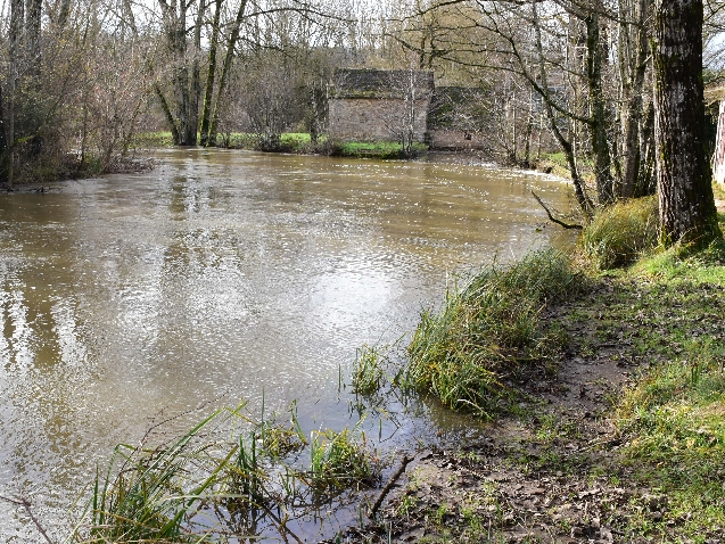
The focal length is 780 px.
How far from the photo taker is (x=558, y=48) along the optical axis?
43.8 ft

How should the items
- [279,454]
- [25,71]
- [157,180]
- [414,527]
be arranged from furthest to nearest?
[157,180], [25,71], [279,454], [414,527]

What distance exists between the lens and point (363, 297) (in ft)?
30.8

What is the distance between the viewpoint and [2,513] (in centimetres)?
423

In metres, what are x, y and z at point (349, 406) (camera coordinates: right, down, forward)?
(-0.10, 1.05, 6.01)

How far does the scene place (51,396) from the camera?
5.94 m

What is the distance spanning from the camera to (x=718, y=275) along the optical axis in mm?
8386

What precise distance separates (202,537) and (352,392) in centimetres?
300

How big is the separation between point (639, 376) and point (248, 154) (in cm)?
3066

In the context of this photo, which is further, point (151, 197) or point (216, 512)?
point (151, 197)

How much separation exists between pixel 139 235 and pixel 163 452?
389 inches

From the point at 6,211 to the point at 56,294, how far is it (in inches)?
279

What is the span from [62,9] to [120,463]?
1901cm

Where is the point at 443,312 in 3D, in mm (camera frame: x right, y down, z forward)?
(750, 379, 7309)

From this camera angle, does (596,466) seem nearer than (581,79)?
Yes

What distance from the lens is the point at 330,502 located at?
448cm

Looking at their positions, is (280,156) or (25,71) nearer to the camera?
(25,71)

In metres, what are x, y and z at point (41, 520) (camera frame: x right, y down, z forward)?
(-1.76, 1.37, 4.14)

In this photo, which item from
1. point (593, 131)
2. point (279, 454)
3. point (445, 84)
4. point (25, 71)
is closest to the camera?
point (279, 454)

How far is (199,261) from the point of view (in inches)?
439

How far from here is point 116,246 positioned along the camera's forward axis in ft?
39.3

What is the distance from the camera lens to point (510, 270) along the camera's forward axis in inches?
342

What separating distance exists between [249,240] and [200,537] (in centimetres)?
975
